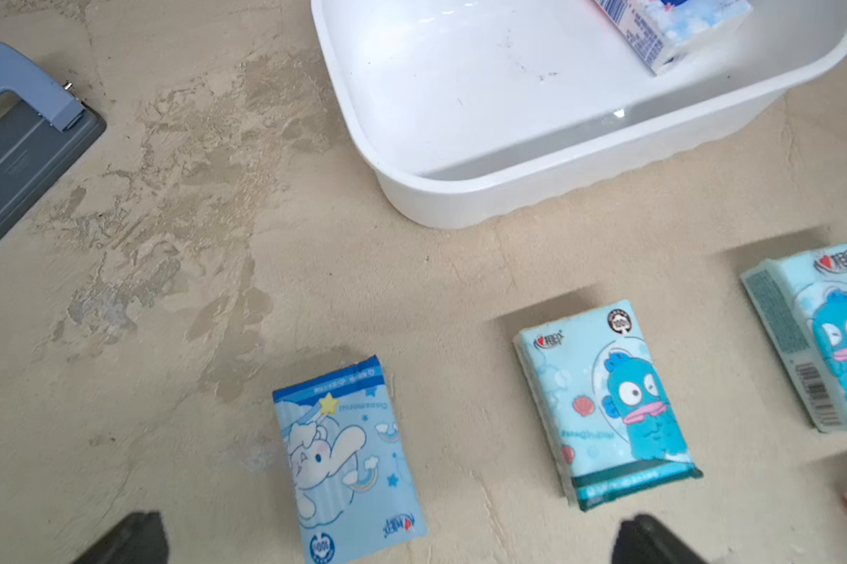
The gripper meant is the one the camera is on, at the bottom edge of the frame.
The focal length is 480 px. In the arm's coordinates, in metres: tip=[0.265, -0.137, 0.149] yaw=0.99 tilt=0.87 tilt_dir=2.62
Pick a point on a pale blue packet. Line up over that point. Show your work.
Pale blue packet: pixel (360, 514)
Where the gripper would land: (412, 507)
Error right in the picture ≈ -0.021 m
Error up in the picture ≈ -0.003 m
Picture right, in the arm's axes = (cos(yaw), sin(yaw)) = (cos(0.99), sin(0.99)) = (0.549, 0.836)
Picture up, in the arm's axes = (-sin(yaw), cos(yaw)) = (-0.836, 0.549)
Move = error right * picture right + error up * picture up = -0.021 * (0.549, 0.836) + (-0.003) * (-0.836, 0.549) = (-0.009, -0.019) m
New position = tip + move = (0.265, -0.137) + (-0.009, -0.019) = (0.256, -0.156) m
Distance to move = sqrt((-0.009)^2 + (-0.019)^2) = 0.021 m
Lined up before moving (within 0.02 m)? 0.021 >= 0.02, so no
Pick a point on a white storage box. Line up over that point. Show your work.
White storage box: pixel (502, 102)
Where the gripper would land: (412, 507)
Error right in the picture ≈ 0.056 m
Error up in the picture ≈ 0.202 m
Picture right, in the arm's axes = (cos(yaw), sin(yaw)) = (cos(0.99), sin(0.99)) = (0.549, 0.836)
Picture up, in the arm's axes = (-sin(yaw), cos(yaw)) = (-0.836, 0.549)
Move = error right * picture right + error up * picture up = 0.056 * (0.549, 0.836) + 0.202 * (-0.836, 0.549) = (-0.138, 0.158) m
New position = tip + move = (0.265, -0.137) + (-0.138, 0.158) = (0.127, 0.021) m
Distance to move = sqrt((-0.138)^2 + 0.158^2) = 0.210 m
Lined up before moving (within 0.02 m)? 0.210 >= 0.02, so no
